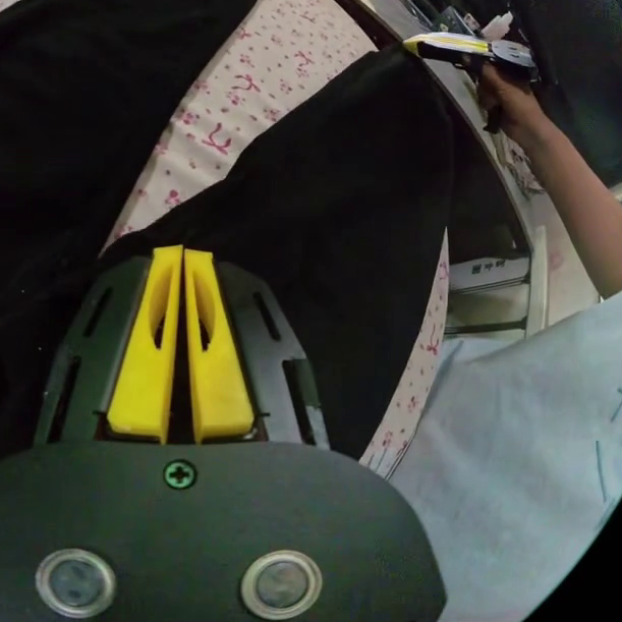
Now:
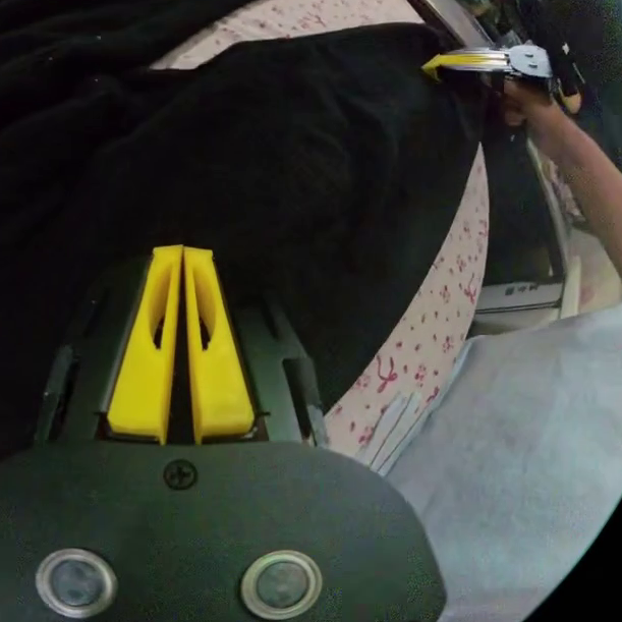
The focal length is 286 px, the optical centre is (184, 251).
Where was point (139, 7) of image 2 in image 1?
[38, 149]
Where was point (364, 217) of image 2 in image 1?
[321, 347]
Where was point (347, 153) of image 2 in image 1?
[299, 286]
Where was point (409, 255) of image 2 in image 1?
[368, 356]
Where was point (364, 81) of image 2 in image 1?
[312, 171]
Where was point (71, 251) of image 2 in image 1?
hidden
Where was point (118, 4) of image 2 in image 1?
[13, 151]
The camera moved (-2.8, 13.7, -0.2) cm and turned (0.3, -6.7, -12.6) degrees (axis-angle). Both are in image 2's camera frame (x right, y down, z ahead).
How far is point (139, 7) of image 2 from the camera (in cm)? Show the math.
In image 1: (38, 149)
Lens distortion: too large to triangulate
Depth by eye ≈ 21.8 cm
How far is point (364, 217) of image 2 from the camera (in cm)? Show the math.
In image 1: (321, 347)
Lens distortion: too large to triangulate
Depth by eye ≈ 20.8 cm
